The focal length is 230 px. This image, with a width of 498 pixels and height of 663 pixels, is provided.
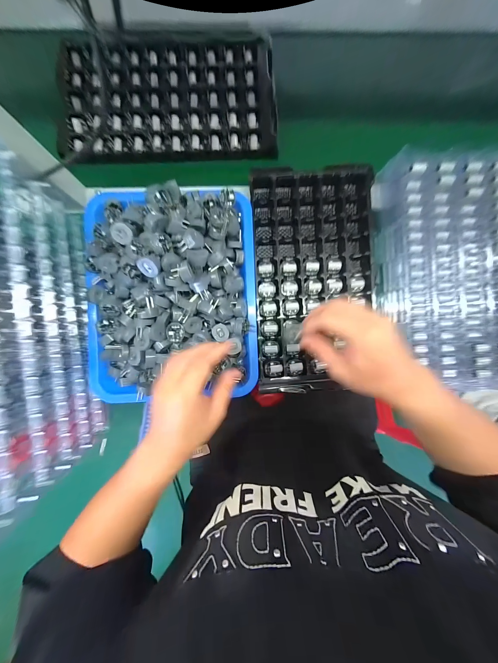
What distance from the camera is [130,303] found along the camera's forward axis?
1.155ft

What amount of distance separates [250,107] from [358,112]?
1.49 m

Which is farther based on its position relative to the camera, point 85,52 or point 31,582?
point 85,52

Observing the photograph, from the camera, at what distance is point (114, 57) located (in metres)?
0.39

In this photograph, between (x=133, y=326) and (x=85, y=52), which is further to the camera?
(x=85, y=52)

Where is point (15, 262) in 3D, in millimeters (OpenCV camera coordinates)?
(-247, -74, 246)

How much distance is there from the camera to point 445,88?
1097 mm

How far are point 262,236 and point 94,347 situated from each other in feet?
1.09

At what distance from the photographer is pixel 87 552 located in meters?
0.27

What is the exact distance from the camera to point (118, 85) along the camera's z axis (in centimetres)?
39.2

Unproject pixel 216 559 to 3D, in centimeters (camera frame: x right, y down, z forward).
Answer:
(-2.9, 20.2, 20.5)

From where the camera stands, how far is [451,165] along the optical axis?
0.35 meters

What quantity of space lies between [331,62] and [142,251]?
5.620 ft

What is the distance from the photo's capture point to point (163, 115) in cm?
39.3

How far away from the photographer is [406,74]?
116.0cm

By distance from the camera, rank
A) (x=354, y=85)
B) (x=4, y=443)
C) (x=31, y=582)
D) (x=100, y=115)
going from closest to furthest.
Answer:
(x=4, y=443)
(x=31, y=582)
(x=100, y=115)
(x=354, y=85)

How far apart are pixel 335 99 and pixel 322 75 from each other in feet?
0.60

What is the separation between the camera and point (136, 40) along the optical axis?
39.5 cm

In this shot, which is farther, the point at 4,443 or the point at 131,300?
the point at 131,300

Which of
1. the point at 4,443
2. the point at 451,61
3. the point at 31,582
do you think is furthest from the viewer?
the point at 451,61

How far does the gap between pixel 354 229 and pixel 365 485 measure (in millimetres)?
383

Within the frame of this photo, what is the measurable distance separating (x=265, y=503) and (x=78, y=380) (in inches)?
11.82

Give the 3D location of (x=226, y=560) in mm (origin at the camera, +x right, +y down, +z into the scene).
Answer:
(-20, 201, 203)
